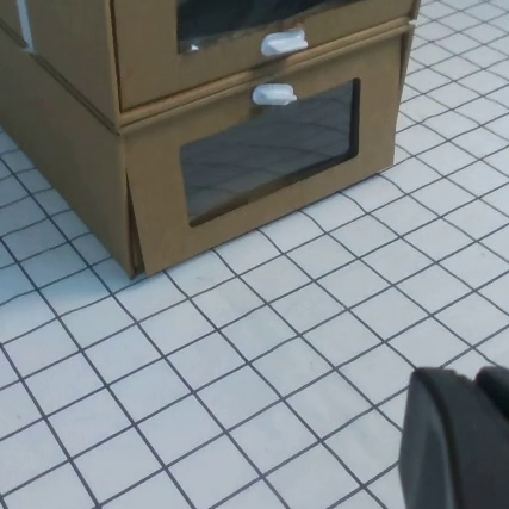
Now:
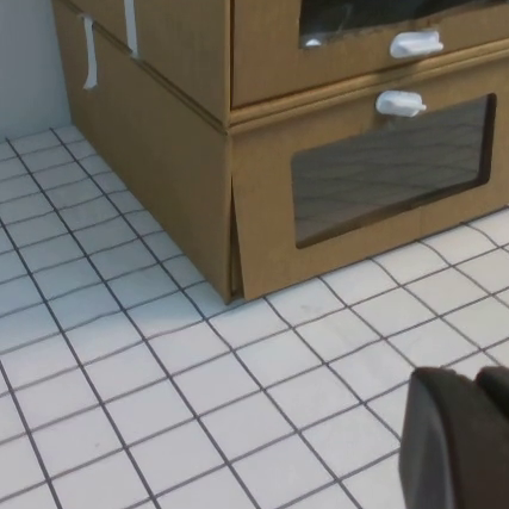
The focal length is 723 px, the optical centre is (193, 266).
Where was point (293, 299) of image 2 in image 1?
[190, 271]
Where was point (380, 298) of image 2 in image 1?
[265, 266]
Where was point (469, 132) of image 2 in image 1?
[339, 112]
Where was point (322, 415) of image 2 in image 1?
[214, 376]
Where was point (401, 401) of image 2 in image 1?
[279, 359]
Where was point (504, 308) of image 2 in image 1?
[369, 270]
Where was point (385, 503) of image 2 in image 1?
[264, 448]
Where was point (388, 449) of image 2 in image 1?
[268, 402]
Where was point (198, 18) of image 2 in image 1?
[85, 33]
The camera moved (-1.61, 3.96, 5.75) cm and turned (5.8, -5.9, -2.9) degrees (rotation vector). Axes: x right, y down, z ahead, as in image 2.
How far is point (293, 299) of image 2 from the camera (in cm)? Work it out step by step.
Match in image 1: (190, 271)
Lens distortion: small
With the camera's turn undone = (190, 271) rotated by (-5.8, 5.9, 2.9) degrees = (263, 346)
Shift in y = 346 − 299 = 47 px
Pixels from centre = 346 − 266 = 80 px
Depth = (focal length × move down − pixels from centre × move ahead) ÷ shift = (723 × 3.96 − 80 × 5.75) ÷ 47 = (2863.08 − 460) ÷ 47 = 2403.08 ÷ 47 = 51.1 cm
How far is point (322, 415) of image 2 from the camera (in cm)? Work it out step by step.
Match in image 1: (214, 376)
Lens distortion: small
With the camera's turn undone = (214, 376) rotated by (-5.8, 5.9, 2.9) degrees = (283, 456)
Shift in y = 456 − 415 = 41 px
Pixels from centre = 456 − 266 = 190 px
Depth = (focal length × move down − pixels from centre × move ahead) ÷ shift = (723 × 3.96 − 190 × 5.75) ÷ 41 = (2863.08 − 1092.5) ÷ 41 = 1770.58 ÷ 41 = 43.2 cm
